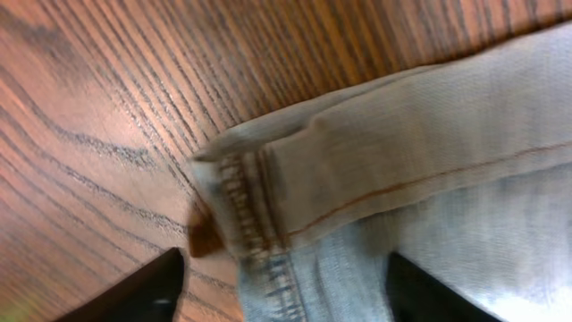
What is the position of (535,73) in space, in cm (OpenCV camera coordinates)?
(6.4, -2.3, 7.3)

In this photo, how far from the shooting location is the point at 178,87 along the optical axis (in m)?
0.082

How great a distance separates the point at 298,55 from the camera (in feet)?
0.251

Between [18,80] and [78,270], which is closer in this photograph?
[18,80]

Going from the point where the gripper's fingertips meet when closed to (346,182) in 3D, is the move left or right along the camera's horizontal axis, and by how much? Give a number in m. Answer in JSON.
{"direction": "right", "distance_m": 0.018}

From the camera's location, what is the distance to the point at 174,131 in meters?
0.087

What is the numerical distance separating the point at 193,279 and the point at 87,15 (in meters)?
0.090

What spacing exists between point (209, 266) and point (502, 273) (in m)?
0.101

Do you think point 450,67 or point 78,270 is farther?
point 78,270

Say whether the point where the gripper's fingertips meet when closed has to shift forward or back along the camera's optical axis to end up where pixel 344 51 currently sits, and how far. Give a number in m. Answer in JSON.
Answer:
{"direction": "back", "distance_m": 0.020}

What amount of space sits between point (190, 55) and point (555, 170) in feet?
0.354

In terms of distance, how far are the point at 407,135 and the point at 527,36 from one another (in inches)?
1.42

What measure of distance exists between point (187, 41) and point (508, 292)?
13.1 centimetres

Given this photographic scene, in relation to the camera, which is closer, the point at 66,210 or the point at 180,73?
the point at 180,73

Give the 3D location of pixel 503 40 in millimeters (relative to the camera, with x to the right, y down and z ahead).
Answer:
(54, -30, 72)

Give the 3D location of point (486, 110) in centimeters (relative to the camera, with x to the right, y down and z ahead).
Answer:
(5.4, -1.4, 7.8)

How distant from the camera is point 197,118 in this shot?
0.085 meters

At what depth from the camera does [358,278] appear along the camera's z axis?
4.00 inches

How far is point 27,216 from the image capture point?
0.103m

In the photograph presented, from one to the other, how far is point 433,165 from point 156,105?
83mm

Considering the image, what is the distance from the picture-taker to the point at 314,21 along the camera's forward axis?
0.073 meters

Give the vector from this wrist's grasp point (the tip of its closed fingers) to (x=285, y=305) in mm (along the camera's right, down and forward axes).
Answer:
(0, 18, 10)

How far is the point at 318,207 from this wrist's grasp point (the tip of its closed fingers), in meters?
0.024

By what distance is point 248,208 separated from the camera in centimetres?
8.8

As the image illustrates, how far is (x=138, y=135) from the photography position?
8.8 cm
